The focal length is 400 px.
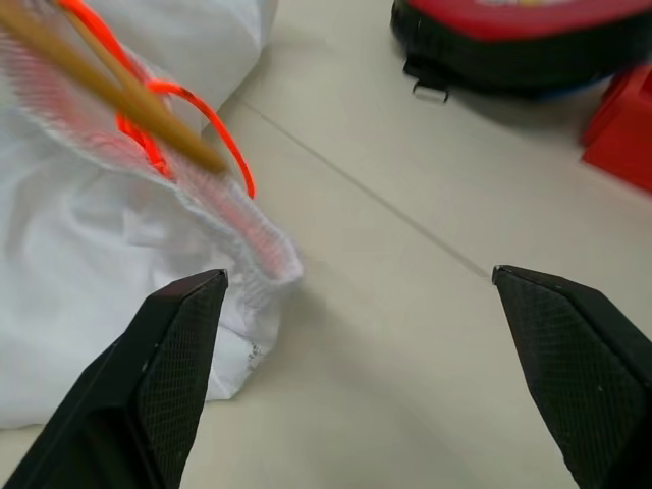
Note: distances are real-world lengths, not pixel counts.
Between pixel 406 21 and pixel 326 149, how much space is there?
17.7 centimetres

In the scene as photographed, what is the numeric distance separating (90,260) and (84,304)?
3.0 cm

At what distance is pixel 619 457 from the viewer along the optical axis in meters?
0.060

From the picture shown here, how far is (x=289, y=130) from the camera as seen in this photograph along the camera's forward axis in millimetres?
348

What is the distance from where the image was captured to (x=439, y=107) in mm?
414

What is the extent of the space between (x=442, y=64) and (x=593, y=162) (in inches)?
6.93

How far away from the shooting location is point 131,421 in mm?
56

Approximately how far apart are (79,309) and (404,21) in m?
0.391

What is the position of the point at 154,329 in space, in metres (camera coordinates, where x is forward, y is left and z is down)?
(0.067, 0.028, 0.014)

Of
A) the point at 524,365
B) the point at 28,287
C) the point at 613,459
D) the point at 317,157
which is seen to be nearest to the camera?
the point at 613,459

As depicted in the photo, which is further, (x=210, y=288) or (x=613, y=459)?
(x=210, y=288)

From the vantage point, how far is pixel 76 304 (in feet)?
0.765

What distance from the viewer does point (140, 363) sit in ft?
0.200

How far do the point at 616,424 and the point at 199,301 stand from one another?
0.245ft

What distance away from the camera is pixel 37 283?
237 millimetres

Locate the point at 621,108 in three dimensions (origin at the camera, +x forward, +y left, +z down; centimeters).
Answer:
(34.4, -25.7, -11.6)

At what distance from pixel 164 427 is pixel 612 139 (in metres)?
0.438

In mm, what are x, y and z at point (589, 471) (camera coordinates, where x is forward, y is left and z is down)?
(67, -44, 38)

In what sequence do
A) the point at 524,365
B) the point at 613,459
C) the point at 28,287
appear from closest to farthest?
the point at 613,459 → the point at 524,365 → the point at 28,287

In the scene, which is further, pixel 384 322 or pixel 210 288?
pixel 384 322

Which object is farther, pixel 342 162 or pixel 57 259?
pixel 342 162

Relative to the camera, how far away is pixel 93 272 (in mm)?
245

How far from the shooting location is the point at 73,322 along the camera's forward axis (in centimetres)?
22.7
